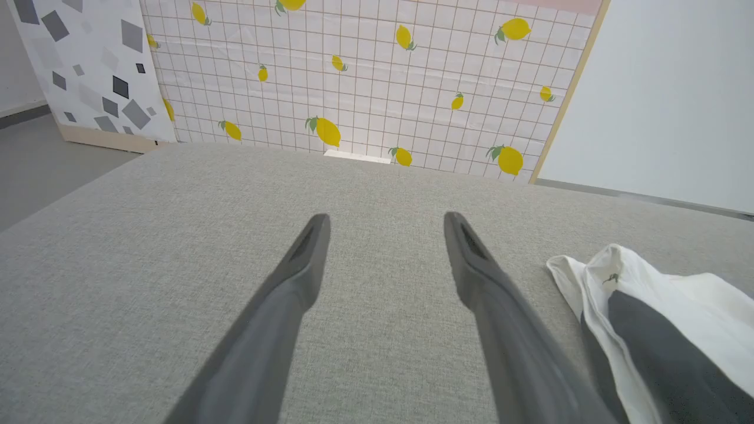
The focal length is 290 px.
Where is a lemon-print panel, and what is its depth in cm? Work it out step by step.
Position in the image: (364, 76)
Endpoints: (161, 90), (570, 90)
Size in pixels = 570 - 161 = 409 px
Physical size ≈ 122.3 cm
Distance from the camera = focal length * physical size / size in pixels = 290 * 122.3 / 409 = 86.7 cm
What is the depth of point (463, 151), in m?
0.888
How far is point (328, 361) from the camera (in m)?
0.184
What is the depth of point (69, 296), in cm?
20.4
